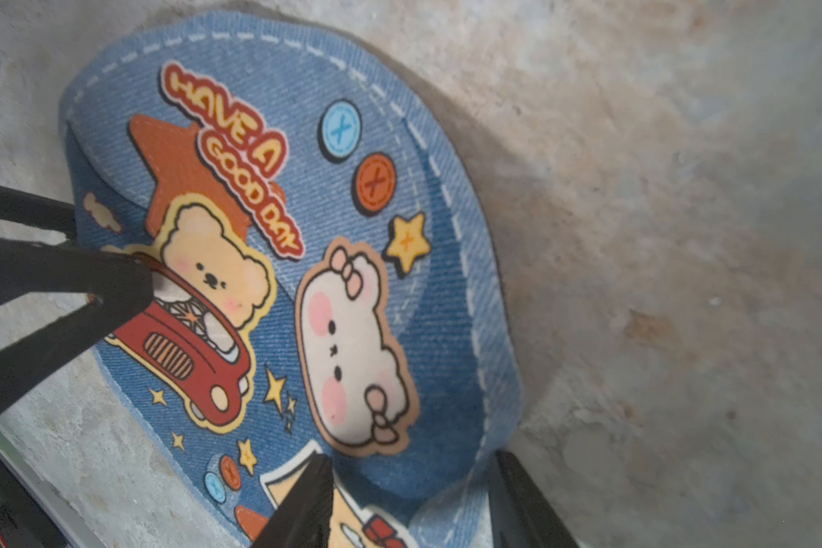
How far forward along the gripper's axis does the cartoon coaster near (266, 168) sit relative to the gripper's fingertips, in cm?
3.7 centimetres
What left/right and up/down correction puts the cartoon coaster dead ahead of the jaws, in cm?
left by 4.2 centimetres / up by 6.3 centimetres
